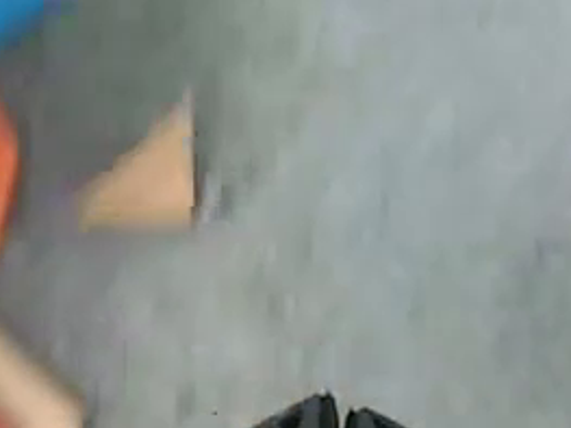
<question>What is the depth value of the spot at pixel (504,133)?
(A) 0.16 m
(B) 0.30 m
(C) 0.05 m
(D) 0.09 m</question>
<answer>B</answer>
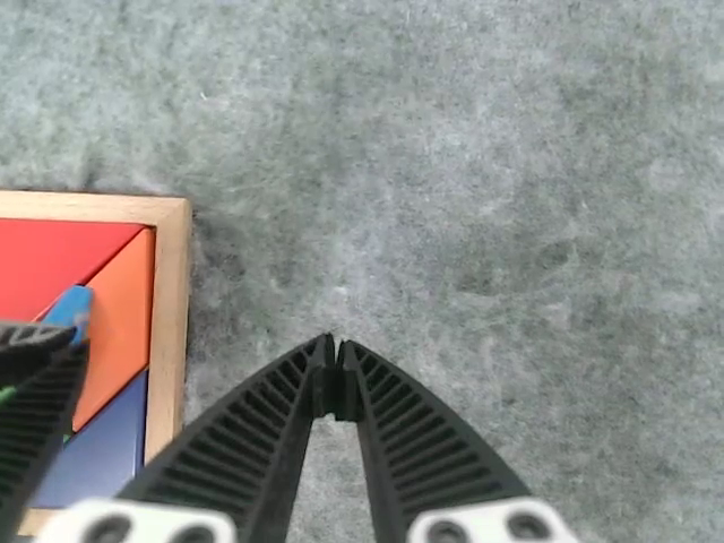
<question>What is the depth value of the spot at pixel (593,49)?
(A) 0.31 m
(B) 0.13 m
(C) 0.46 m
(D) 0.20 m</question>
<answer>D</answer>
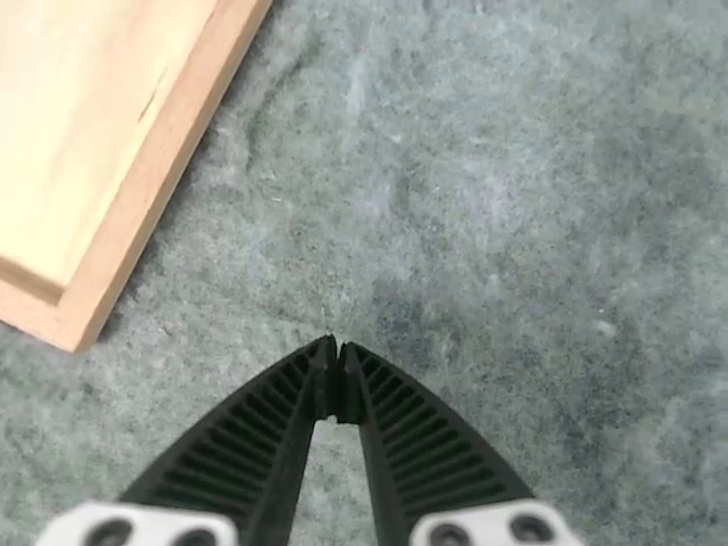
<question>What is the depth value of the spot at pixel (80,373)?
(A) 0.26 m
(B) 0.15 m
(C) 0.45 m
(D) 0.08 m</question>
<answer>B</answer>
